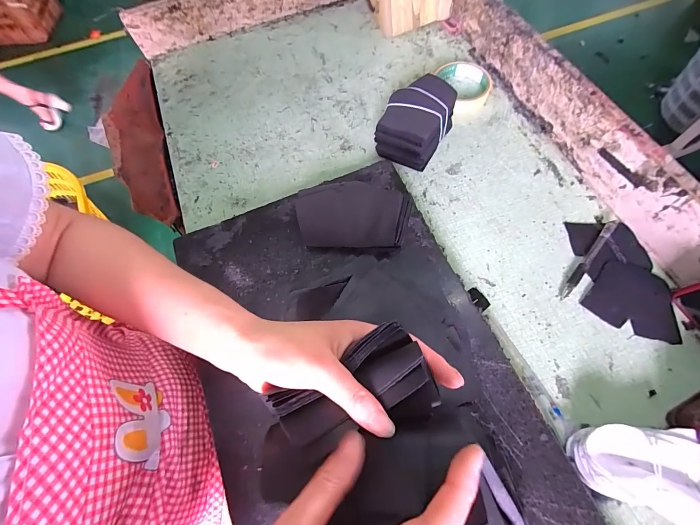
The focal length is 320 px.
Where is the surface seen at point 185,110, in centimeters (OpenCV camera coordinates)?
(-27.2, -25.2, 53.4)

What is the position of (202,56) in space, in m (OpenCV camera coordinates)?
(-0.268, -0.376, 0.588)

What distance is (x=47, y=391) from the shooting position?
0.183 metres

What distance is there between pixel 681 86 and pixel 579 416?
6.415 feet

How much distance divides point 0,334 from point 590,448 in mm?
441

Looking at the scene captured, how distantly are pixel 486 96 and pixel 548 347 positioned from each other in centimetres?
38.1

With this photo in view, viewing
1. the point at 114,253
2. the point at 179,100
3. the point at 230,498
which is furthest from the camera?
the point at 179,100

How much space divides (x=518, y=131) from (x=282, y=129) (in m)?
0.356

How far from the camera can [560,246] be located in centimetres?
40.0

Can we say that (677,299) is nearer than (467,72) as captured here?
Yes

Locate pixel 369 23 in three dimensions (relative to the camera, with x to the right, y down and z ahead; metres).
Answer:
(0.036, -0.446, 0.601)

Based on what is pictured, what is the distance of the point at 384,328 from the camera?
0.215m

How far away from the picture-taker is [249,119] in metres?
0.514

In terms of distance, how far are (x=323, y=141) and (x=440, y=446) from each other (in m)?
0.423

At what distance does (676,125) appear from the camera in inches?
59.34

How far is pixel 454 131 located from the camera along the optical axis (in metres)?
0.490

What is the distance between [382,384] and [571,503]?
0.726ft

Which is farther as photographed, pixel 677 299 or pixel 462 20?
pixel 462 20

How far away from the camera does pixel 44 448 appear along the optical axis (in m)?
0.171

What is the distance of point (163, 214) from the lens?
463 millimetres

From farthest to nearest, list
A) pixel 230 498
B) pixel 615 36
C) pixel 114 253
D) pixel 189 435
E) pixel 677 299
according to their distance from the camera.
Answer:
1. pixel 615 36
2. pixel 677 299
3. pixel 189 435
4. pixel 230 498
5. pixel 114 253

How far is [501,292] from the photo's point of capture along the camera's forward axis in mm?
380

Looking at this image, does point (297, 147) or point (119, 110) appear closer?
point (297, 147)
